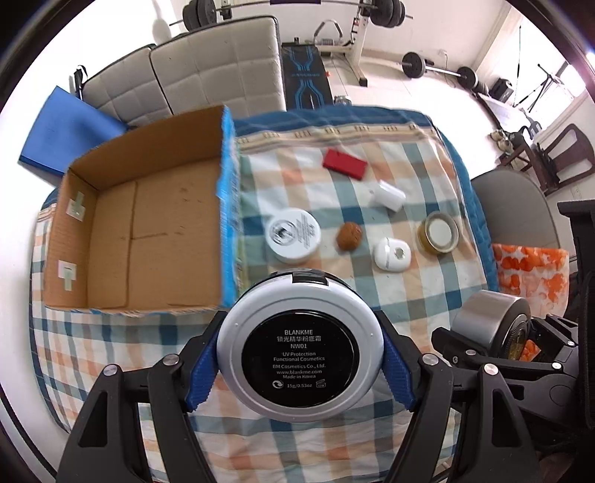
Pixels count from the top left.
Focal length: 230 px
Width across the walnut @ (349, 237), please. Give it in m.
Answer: 0.034
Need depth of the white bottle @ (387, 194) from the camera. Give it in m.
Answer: 0.309
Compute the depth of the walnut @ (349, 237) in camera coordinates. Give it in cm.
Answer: 29.9
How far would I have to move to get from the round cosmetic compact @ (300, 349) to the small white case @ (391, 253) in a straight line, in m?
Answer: 0.249
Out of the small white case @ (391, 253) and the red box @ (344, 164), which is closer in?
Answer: small white case
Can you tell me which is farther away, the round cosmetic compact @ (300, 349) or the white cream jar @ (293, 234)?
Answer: white cream jar
